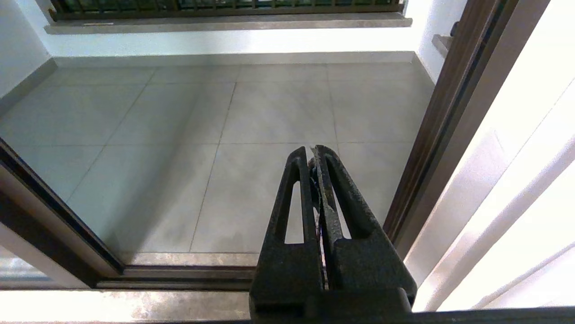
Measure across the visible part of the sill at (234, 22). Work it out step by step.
Physical span ~ 241.5 cm
Edge pixels: (44, 27), (411, 19)
Span in the image = sqrt((411 - 44)**2 + (27 - 19)**2) = 367 px
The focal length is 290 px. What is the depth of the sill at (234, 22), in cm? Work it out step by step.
Depth = focal length * physical span / span in the image = 290 * 241.5 / 367 = 190.8 cm
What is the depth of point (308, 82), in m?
1.83
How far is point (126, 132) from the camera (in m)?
1.56
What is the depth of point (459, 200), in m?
0.52
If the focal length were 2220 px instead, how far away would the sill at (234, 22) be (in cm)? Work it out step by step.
Depth = focal length * physical span / span in the image = 2220 * 241.5 / 367 = 1460.8 cm
